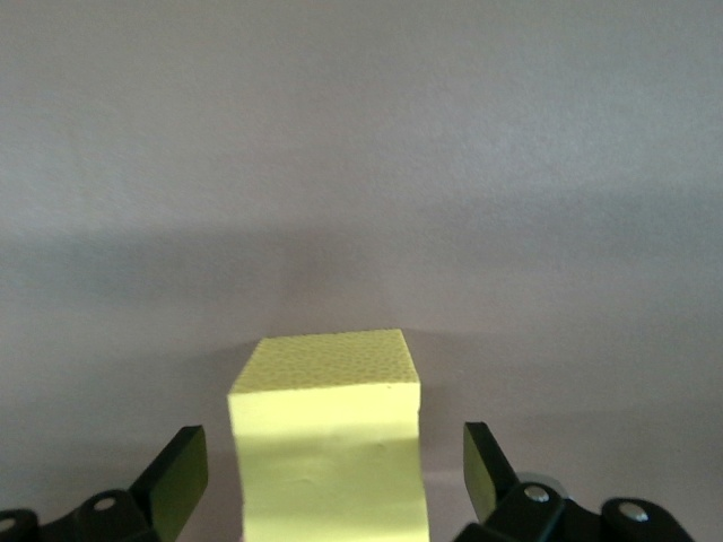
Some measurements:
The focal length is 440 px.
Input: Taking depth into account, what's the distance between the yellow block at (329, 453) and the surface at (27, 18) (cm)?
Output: 20.1
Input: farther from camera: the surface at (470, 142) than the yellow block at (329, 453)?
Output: yes
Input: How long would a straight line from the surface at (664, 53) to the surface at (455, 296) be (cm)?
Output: 13.3
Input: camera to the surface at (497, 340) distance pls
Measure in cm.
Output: 19.5
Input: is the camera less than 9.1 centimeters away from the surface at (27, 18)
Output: no
